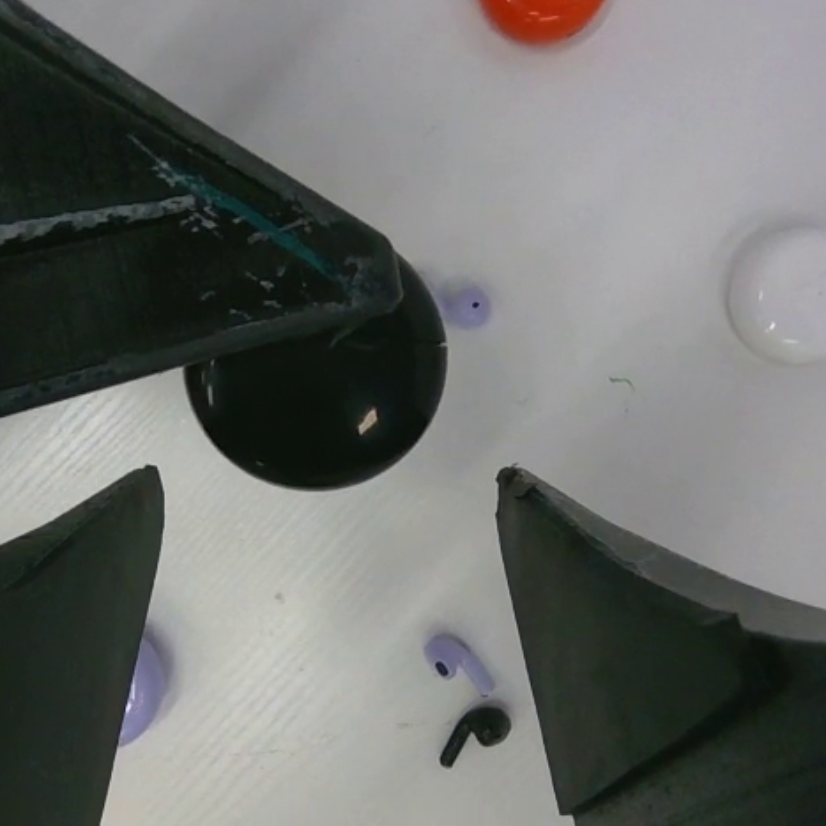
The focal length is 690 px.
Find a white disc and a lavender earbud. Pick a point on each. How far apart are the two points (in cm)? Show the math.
White disc: at (802, 292), depth ≈ 24.7 cm
Lavender earbud: at (458, 658), depth ≈ 26.8 cm
Offset in the image plane ≈ 18.4 cm
Depth offset = 26.8 - 24.7 = 2.1 cm
Straight-line distance = √(offset in the image plane² + depth offset²) = √(18.4² + 2.1²) = 18.5 cm
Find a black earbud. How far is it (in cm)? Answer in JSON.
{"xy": [489, 722], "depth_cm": 26.9}
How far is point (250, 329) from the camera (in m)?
0.109
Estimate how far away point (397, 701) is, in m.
0.276
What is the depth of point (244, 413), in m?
0.121
